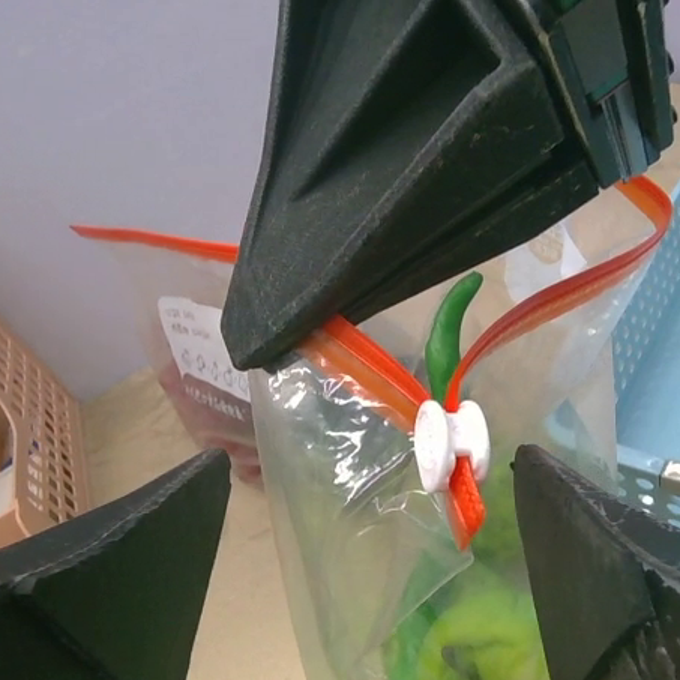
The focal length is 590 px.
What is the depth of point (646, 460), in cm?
27.0
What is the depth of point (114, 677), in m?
0.088
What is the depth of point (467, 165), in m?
0.094
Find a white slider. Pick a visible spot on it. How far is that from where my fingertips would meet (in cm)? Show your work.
Where the fingertips would meet: pixel (370, 460), depth ≈ 14.8 cm
White slider: pixel (446, 436), depth ≈ 9.6 cm
Forward = object depth - fingertip depth = 9.6 - 14.8 = -5.2 cm
Right of the fingertips ≈ 1.5 cm
Down from the fingertips ≈ -1.3 cm
Straight-line distance = sqrt(forward^2 + right^2 + down^2) = sqrt((-5.2)^2 + 1.5^2 + (-1.3)^2) = 5.6 cm
